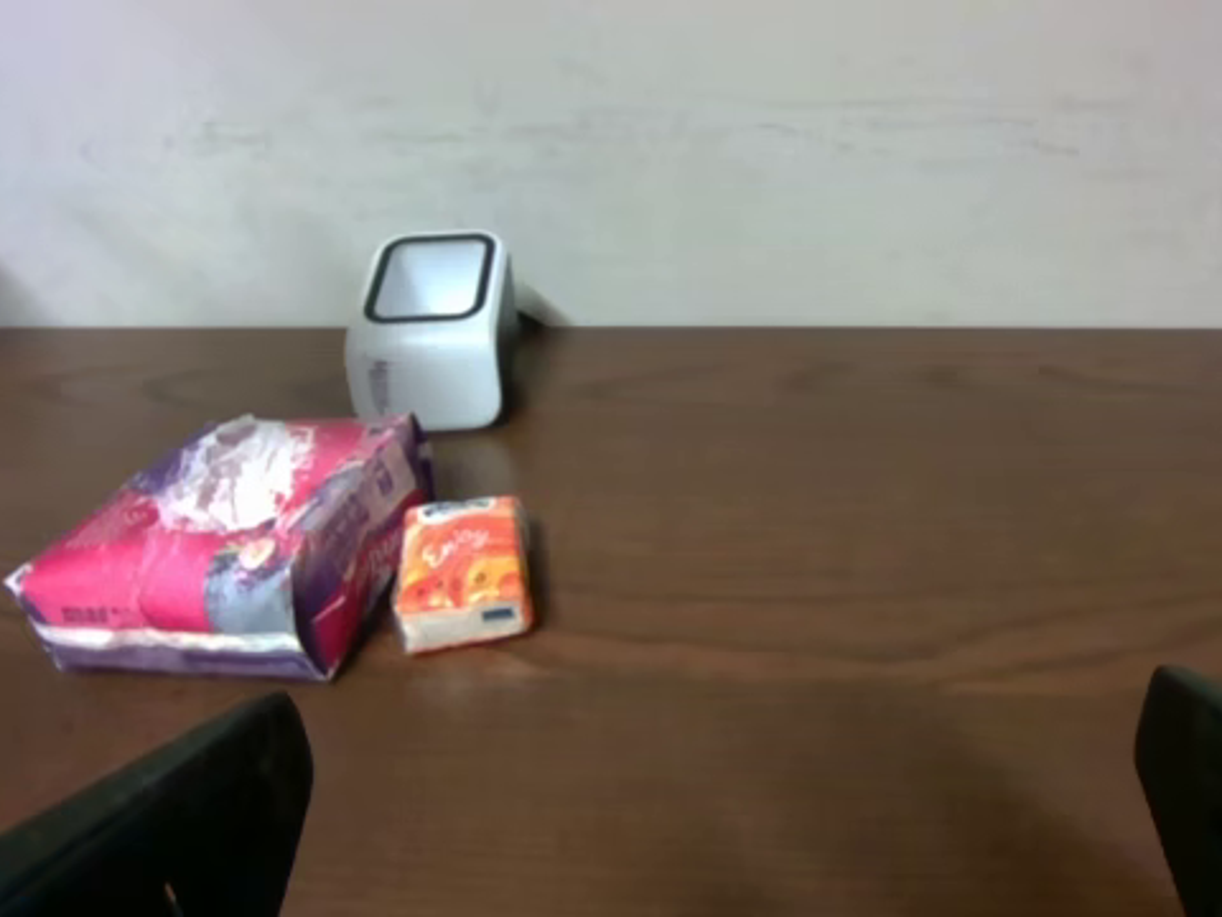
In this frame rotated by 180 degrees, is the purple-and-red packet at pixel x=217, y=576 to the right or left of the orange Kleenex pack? right
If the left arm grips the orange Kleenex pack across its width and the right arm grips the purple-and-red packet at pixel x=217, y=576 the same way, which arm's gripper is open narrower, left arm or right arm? left arm
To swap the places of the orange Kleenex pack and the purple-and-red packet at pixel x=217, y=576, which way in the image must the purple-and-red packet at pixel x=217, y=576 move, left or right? right
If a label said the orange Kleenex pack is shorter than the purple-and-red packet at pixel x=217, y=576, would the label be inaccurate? no
